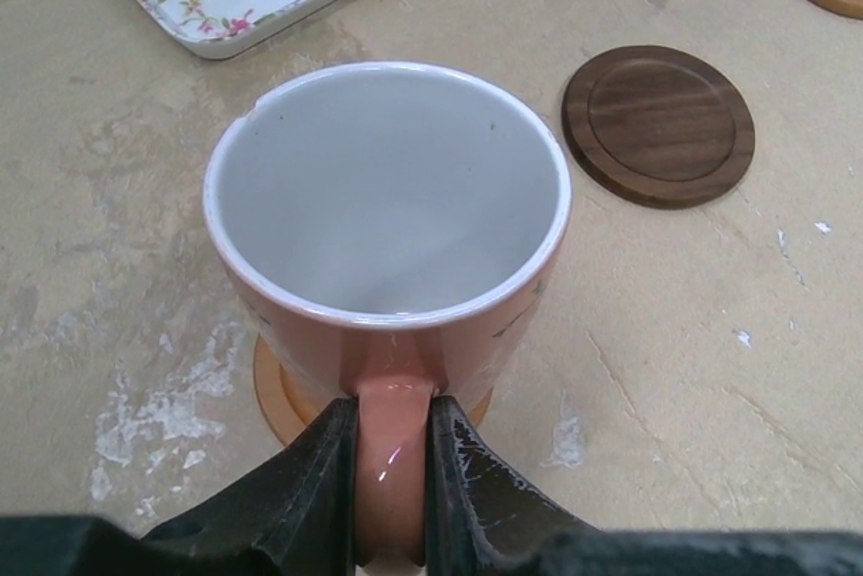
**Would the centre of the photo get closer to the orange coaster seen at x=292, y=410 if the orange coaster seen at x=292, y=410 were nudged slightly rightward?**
Yes.

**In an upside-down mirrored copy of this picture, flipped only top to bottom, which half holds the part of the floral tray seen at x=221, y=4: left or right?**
Left.

